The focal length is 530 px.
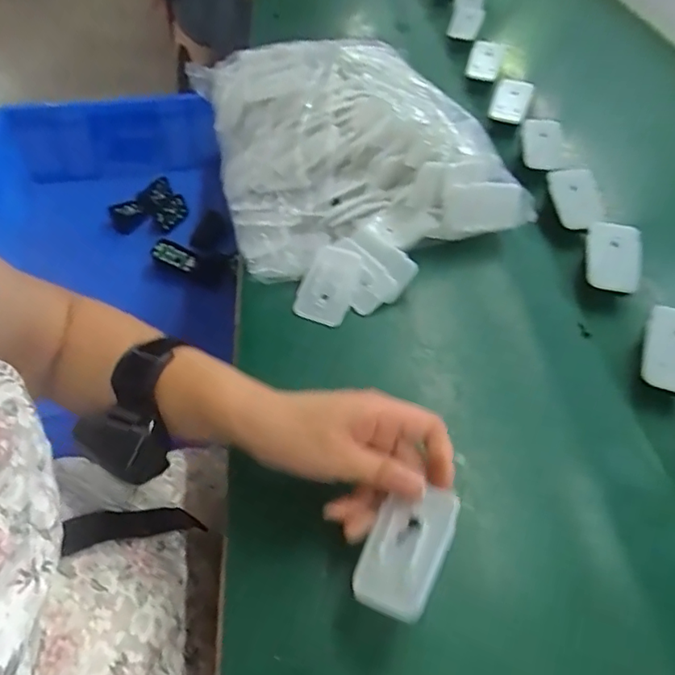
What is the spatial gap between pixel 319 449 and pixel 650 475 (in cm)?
24.3

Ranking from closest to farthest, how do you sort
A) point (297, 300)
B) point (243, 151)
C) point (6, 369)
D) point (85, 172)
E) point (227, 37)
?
point (6, 369) < point (297, 300) < point (243, 151) < point (85, 172) < point (227, 37)

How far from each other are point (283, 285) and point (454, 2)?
602mm

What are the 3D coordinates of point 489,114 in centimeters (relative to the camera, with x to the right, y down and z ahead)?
(18.3, -27.0, 63.8)

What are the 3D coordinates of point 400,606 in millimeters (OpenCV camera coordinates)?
(32, 138, 270)

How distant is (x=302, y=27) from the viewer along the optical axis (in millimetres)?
879

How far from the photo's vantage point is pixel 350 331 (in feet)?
1.437

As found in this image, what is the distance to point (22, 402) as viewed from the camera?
260 mm

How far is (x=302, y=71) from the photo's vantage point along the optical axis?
0.524 m

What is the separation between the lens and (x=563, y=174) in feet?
1.674

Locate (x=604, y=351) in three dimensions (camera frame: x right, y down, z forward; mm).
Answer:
(217, 11, 432)

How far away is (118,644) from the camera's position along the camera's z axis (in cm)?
30.3

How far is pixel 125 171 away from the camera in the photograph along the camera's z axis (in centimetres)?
85.1

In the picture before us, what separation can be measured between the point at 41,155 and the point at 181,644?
777 millimetres

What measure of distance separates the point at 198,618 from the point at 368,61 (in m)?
0.509

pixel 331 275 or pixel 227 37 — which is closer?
pixel 331 275

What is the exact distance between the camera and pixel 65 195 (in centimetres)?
84.0

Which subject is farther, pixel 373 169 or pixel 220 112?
pixel 220 112

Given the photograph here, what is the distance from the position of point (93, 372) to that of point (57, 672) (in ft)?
0.573

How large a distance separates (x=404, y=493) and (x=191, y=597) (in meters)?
0.199

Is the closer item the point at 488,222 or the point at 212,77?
the point at 488,222

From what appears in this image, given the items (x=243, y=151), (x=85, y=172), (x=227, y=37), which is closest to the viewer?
(x=243, y=151)

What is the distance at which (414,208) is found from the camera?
0.476 m
